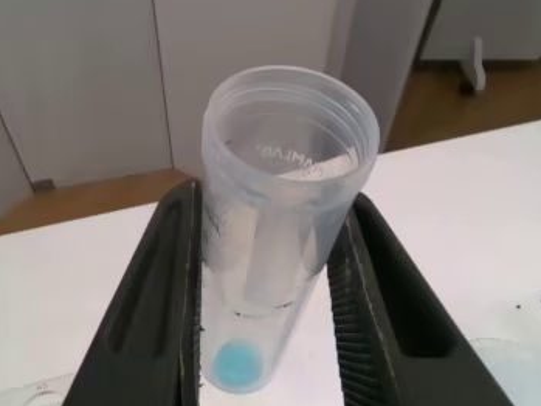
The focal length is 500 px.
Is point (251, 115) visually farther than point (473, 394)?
Yes

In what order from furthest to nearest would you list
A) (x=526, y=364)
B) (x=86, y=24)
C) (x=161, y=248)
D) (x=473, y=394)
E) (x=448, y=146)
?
(x=86, y=24), (x=448, y=146), (x=526, y=364), (x=161, y=248), (x=473, y=394)

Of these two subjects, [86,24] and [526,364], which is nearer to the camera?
[526,364]

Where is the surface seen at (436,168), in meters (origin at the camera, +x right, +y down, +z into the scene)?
(0.153, -0.032, 0.491)

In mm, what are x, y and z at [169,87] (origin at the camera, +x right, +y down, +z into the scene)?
(-244, -277, 1194)

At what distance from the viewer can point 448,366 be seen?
79mm

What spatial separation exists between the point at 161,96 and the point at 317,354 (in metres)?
0.98

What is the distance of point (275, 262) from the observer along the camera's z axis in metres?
0.11

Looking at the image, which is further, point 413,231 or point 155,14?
point 155,14

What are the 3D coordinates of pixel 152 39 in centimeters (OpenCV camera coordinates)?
(-26.3, -36.3, 110.2)

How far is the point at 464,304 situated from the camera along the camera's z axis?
1.313ft

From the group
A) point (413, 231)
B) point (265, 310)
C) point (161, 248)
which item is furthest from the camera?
point (413, 231)

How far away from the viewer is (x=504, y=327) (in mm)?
390

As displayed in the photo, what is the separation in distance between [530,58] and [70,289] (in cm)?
174.3

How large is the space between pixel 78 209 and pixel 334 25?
2.654 ft

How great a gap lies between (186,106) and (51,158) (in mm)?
384

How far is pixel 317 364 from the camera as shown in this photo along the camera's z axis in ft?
1.18

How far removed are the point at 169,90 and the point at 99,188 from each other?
36.0 centimetres

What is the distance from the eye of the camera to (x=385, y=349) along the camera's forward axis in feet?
0.27

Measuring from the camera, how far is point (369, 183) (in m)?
0.47

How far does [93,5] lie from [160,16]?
13.9 centimetres

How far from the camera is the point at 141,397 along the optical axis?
0.227 feet

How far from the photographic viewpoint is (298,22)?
93.9 centimetres
